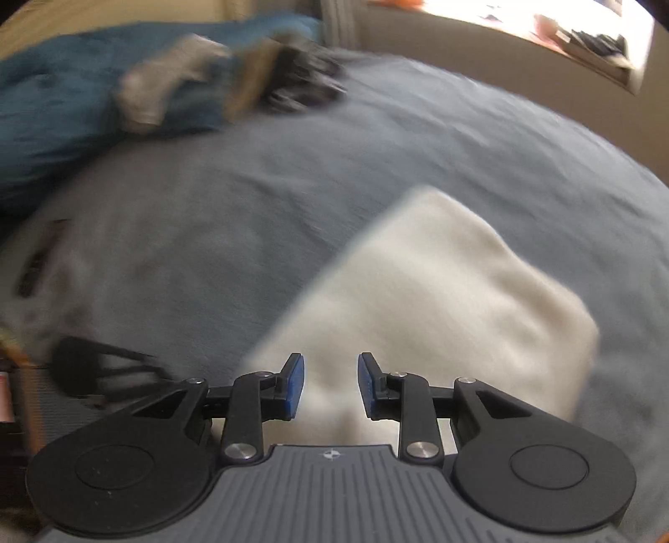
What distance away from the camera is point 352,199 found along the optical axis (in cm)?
33.7

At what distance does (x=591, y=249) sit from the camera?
0.289m

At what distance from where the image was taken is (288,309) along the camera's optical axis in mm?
258

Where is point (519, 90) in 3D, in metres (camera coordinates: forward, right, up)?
(1.048, 0.871, 0.912)

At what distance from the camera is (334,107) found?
1.622ft

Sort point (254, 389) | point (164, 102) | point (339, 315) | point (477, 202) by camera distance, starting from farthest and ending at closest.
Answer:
point (164, 102) → point (477, 202) → point (339, 315) → point (254, 389)

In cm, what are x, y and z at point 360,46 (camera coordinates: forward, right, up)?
(137.6, 15.9, 135.6)

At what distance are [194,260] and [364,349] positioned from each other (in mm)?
195

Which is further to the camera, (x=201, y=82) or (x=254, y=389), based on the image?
(x=201, y=82)

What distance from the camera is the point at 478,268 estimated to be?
0.238 meters

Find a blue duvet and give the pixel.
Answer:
(63, 105)

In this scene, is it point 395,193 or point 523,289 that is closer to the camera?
point 523,289

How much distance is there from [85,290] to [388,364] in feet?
1.095

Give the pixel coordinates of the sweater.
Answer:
[438,301]

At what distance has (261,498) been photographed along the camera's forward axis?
43 mm

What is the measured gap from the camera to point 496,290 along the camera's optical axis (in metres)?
0.225

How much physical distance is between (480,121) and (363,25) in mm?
1396

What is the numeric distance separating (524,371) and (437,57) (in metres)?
1.620

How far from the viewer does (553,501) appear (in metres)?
0.034
